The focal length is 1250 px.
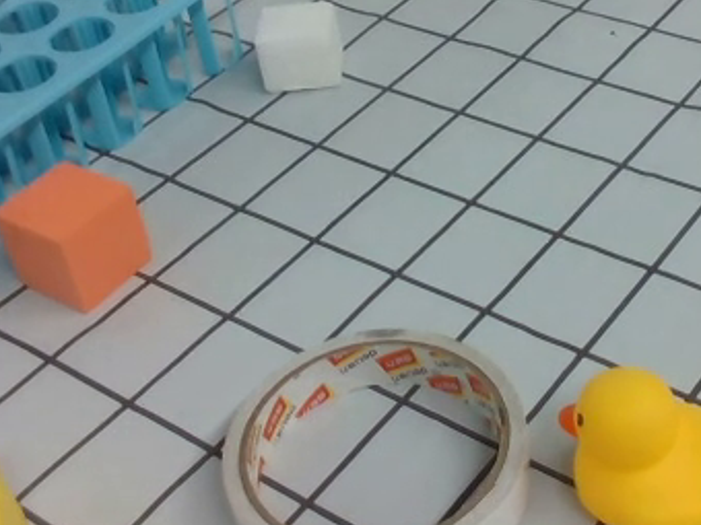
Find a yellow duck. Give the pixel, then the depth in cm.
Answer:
[652, 453], 35.4 cm

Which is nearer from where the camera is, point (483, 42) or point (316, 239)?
point (316, 239)

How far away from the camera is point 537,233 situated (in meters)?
0.475

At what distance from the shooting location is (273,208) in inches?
20.19

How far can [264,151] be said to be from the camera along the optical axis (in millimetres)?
546

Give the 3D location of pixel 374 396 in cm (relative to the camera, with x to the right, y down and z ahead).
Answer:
(0.8, 4.5, 42.2)

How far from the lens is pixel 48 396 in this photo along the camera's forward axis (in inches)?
17.53

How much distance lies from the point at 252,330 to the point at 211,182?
9.8cm

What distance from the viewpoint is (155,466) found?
1.352ft

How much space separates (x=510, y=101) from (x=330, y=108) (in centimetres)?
8.1

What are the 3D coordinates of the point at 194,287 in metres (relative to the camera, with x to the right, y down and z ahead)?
(-0.058, 0.009, 0.480)

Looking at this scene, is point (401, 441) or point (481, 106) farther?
point (481, 106)

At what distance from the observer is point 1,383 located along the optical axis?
455 mm

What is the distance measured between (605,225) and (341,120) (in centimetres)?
14.1

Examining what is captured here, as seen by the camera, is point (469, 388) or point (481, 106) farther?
point (481, 106)

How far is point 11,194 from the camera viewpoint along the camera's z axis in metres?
0.523

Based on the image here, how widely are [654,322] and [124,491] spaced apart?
0.184 meters

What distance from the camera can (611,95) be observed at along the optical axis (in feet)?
1.777
